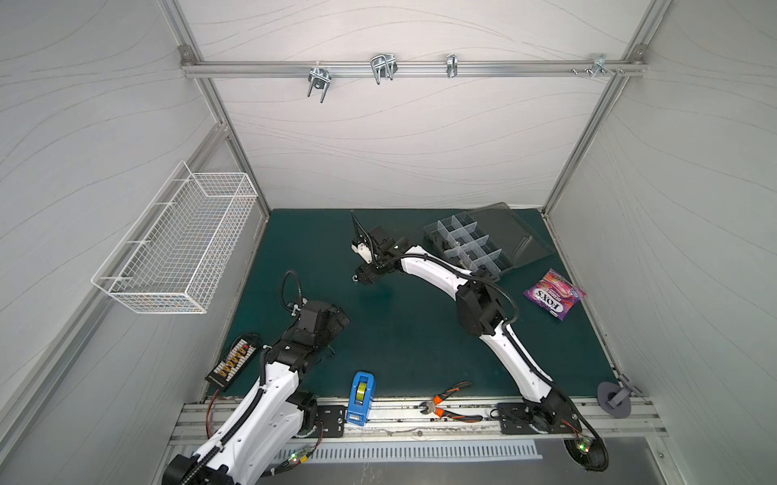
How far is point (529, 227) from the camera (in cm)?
118.1
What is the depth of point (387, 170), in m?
1.131
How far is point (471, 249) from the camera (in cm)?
111.6
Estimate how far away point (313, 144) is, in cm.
103.9
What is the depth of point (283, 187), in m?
1.167
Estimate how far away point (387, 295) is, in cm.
111.7
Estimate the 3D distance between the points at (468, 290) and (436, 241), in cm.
51.3
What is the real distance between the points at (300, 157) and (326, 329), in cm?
65.1
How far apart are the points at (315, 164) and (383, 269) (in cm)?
55.2
